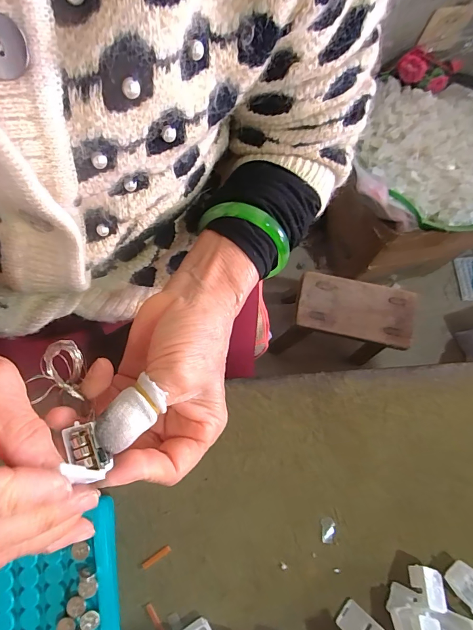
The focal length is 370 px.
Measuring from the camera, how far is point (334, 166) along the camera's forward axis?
1.007ft

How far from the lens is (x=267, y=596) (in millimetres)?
252

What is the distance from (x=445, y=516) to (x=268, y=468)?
13.3cm

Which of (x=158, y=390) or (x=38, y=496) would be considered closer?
(x=38, y=496)

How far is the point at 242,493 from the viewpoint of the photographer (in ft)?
0.875

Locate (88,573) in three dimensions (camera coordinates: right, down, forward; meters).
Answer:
(-0.092, 0.161, 0.208)

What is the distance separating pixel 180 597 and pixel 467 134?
0.922 m

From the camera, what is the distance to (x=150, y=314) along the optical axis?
0.224m

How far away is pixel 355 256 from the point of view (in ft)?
3.230

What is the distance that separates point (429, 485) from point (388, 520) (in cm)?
4.1

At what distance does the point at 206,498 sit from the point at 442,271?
3.587ft

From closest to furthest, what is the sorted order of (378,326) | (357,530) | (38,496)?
(38,496) → (357,530) → (378,326)

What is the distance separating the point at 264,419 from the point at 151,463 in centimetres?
12.2

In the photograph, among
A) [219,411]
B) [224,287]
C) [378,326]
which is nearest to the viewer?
[219,411]

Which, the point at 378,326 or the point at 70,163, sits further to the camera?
the point at 378,326

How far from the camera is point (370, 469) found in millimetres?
284

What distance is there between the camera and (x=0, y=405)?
0.148 meters

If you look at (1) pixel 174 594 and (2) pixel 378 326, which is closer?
(1) pixel 174 594

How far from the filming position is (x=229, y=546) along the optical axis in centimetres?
25.5

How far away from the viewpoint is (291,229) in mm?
289

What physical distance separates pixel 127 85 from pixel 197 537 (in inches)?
10.87

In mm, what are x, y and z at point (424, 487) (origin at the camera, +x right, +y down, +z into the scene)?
(138, 131, 285)

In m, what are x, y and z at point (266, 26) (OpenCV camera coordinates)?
(0.012, -0.132, 0.179)
